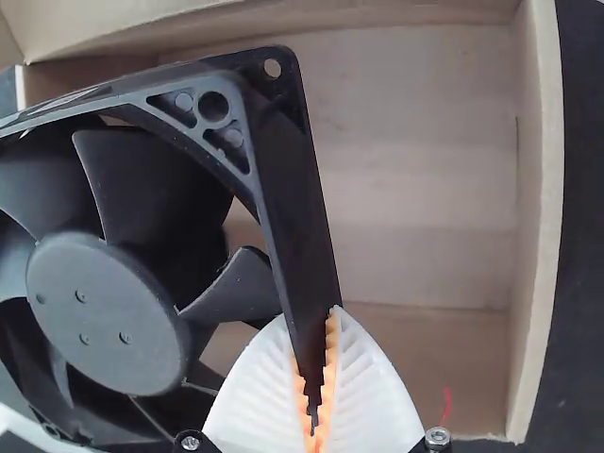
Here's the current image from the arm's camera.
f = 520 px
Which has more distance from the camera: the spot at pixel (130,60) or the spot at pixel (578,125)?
The spot at pixel (130,60) is the more distant one.
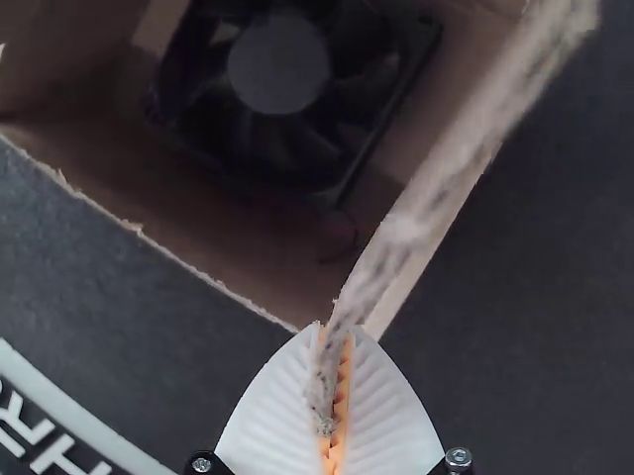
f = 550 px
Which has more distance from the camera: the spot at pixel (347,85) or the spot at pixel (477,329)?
The spot at pixel (477,329) is the more distant one.
